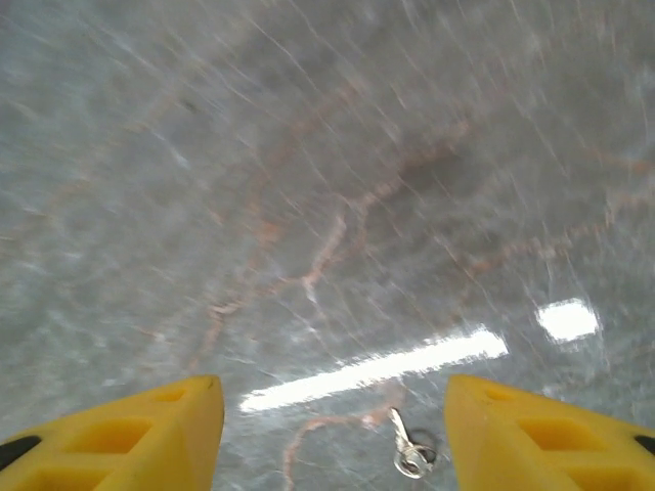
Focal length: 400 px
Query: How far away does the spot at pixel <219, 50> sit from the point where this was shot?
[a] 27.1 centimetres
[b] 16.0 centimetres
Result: b
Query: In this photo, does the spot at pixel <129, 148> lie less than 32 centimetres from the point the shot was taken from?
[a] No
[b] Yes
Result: b
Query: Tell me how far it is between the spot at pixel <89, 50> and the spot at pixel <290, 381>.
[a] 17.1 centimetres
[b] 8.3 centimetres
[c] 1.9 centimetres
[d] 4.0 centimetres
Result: a
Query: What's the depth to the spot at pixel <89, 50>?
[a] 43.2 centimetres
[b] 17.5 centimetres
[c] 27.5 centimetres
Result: b
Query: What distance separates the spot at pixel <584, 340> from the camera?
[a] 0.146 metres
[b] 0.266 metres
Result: a
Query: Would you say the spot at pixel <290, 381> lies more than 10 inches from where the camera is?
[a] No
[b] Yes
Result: a
